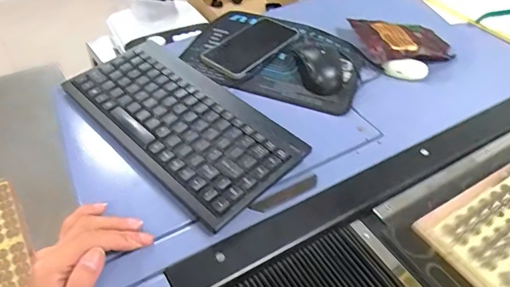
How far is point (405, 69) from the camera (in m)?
0.62
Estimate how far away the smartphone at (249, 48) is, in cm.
63.1
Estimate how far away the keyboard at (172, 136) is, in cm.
48.9
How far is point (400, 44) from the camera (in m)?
0.65
